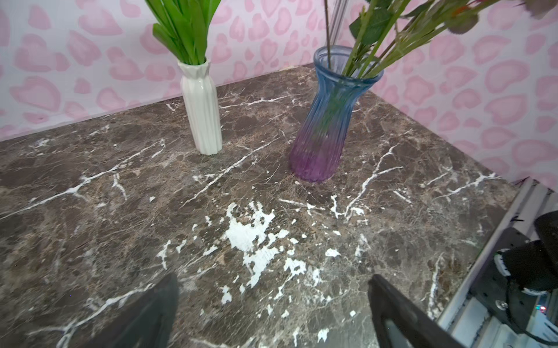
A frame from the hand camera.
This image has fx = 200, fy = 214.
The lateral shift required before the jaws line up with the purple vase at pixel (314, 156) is 8.0 centimetres to the right.
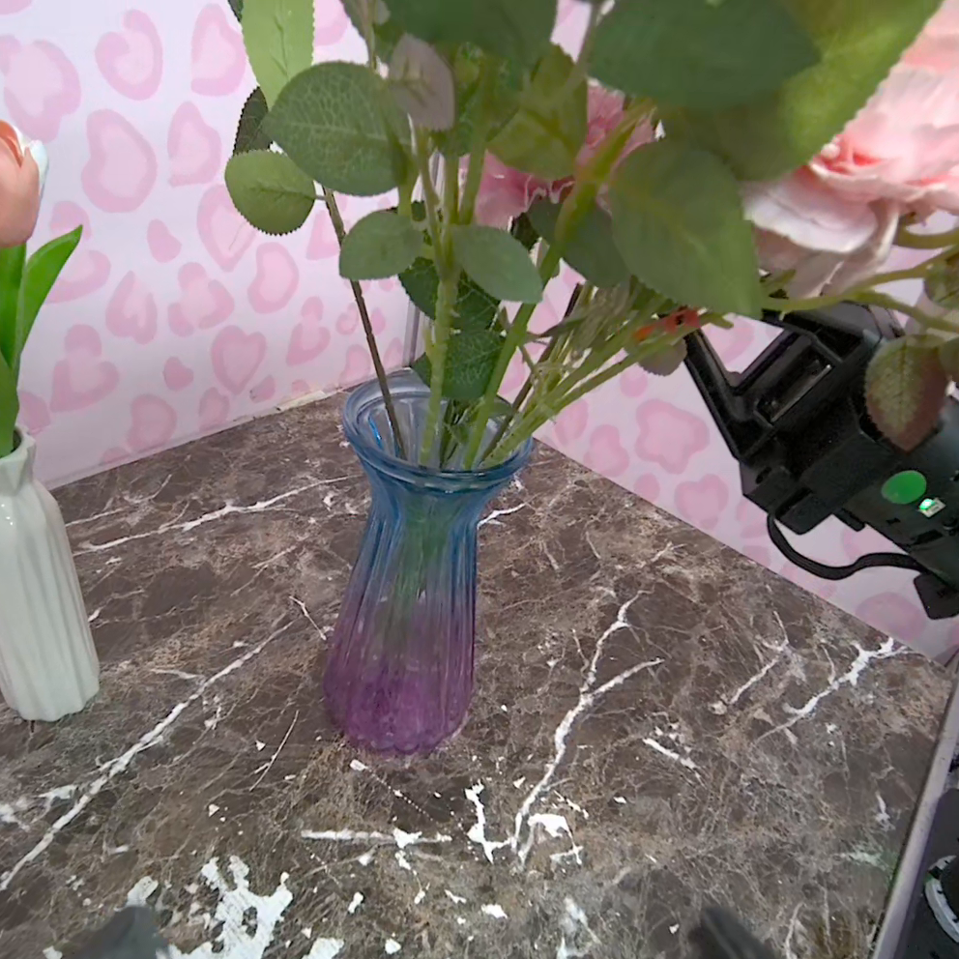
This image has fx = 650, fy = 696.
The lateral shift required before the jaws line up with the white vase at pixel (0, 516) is 22.2 centimetres to the left.
